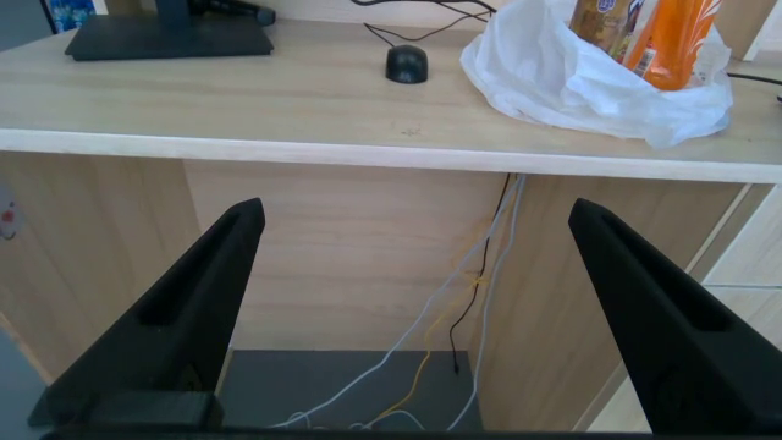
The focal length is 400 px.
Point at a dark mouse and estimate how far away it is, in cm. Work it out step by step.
Location: (406, 61)
Edge pixels: (386, 64), (427, 64)
Apparent size = 427 - 386 = 41 px
Real size ~ 4.6 cm
Depth = focal length * real size / apparent size = 400 * 4.6 / 41 = 44.9 cm
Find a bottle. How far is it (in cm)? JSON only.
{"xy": [661, 60], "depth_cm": 43.5}
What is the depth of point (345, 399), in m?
1.117
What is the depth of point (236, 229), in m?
0.113
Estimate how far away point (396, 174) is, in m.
0.851
